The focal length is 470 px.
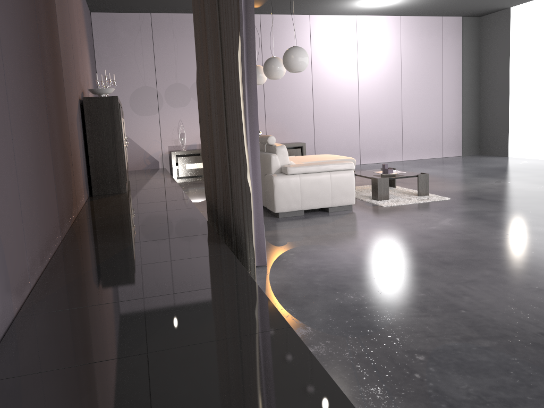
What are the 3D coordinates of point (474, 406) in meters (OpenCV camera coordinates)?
(0.71, 0.79, 1.66)

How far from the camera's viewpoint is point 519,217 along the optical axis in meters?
4.42

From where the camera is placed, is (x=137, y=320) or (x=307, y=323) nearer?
(x=137, y=320)

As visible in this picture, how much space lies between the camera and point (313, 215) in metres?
4.98

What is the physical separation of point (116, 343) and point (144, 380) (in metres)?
0.29

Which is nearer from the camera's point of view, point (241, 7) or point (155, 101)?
point (241, 7)

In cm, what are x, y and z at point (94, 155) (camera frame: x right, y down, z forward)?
(-195, -27, 517)

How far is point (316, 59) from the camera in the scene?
927 cm

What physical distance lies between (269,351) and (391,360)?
2.41 ft

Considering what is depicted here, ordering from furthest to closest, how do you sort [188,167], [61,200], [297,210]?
[188,167], [297,210], [61,200]

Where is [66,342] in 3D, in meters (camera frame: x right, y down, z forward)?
(-0.72, 0.57, 1.64)

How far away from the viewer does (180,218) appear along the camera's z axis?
12.1ft

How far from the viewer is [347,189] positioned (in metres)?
5.10

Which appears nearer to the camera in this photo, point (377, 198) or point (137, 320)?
point (137, 320)

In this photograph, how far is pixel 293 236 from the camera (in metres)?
4.17

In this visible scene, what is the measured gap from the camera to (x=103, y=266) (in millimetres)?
2527

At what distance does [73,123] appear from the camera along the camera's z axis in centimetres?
439

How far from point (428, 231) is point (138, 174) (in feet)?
15.3

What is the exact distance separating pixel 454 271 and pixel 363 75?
7.13 meters

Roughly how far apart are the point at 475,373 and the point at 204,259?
1.41 meters

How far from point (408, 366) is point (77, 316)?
1.36m

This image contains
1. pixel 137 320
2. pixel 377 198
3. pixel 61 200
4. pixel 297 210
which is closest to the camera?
pixel 137 320

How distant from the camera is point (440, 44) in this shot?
10014 millimetres
